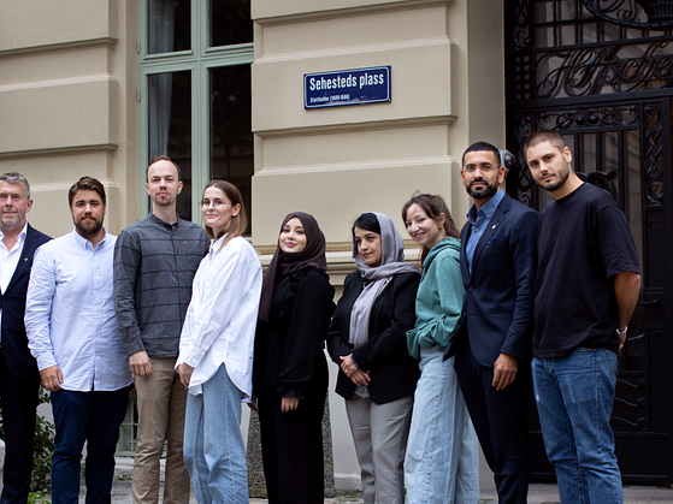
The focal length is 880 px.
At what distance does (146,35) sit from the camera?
7409mm

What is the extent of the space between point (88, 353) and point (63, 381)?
208 mm

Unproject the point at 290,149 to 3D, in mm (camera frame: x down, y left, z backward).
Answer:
(-763, 341, -6567)

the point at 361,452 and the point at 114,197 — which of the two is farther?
the point at 114,197

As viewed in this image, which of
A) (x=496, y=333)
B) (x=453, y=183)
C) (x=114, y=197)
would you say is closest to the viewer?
(x=496, y=333)

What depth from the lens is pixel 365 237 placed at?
484 centimetres

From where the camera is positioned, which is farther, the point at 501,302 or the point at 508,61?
the point at 508,61

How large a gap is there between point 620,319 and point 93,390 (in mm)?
2831

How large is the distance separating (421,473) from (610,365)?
110 centimetres

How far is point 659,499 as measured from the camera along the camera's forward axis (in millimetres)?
5832

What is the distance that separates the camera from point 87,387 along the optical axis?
4871 mm

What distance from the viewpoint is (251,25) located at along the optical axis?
7187 millimetres

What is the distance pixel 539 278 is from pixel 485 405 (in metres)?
0.73

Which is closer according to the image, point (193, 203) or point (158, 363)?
point (158, 363)

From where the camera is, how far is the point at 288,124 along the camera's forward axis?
6.51m

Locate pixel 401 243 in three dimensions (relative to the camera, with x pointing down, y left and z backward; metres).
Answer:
(-0.05, -0.36, -4.91)

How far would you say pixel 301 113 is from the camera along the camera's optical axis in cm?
649

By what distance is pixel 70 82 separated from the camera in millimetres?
7287

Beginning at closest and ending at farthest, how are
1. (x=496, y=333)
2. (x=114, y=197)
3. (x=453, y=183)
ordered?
(x=496, y=333) → (x=453, y=183) → (x=114, y=197)

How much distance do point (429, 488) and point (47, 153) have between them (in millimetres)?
4565

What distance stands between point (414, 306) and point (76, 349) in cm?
189

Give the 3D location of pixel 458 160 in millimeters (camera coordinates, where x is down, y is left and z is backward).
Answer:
(-629, -836, -6091)

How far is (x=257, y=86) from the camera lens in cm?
663
